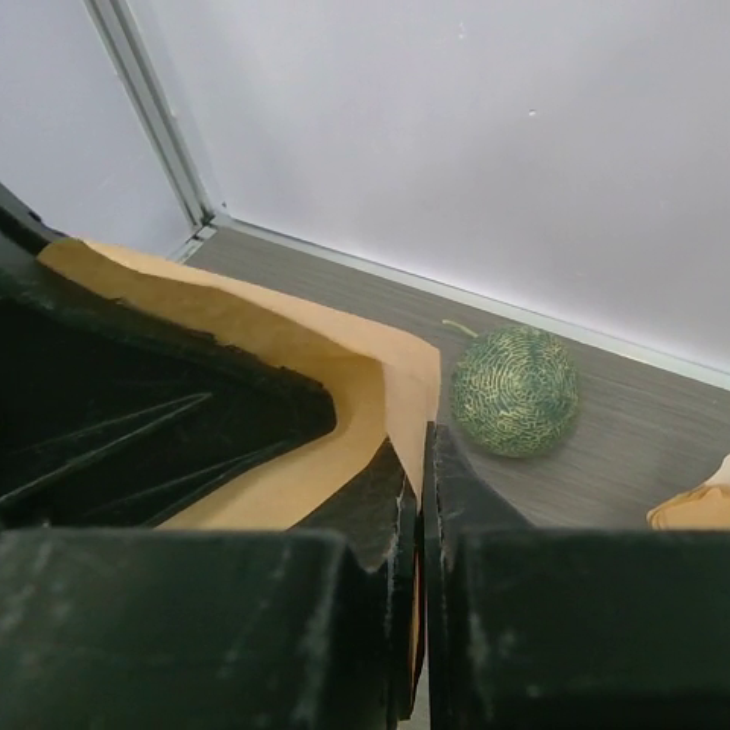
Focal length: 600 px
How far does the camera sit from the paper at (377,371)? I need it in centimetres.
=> Roughly 16 cm from the viewpoint.
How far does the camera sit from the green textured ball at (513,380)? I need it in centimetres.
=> Roughly 50 cm from the viewpoint.
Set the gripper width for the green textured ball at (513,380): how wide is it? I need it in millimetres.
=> Close to 109 mm.
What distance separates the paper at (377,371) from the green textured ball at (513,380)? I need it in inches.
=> About 14 in, straight-line.
